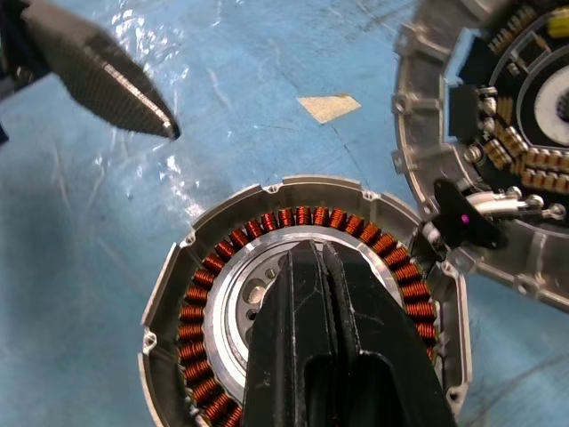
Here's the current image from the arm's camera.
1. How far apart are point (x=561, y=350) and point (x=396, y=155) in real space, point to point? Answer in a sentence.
The distance separating point (x=561, y=350) and point (x=396, y=155) is roughly 8.0 centimetres.
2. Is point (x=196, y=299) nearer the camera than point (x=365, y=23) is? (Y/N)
Y
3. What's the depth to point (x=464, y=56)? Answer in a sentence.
The distance between the lens and point (x=464, y=56) is 8.5 centimetres.
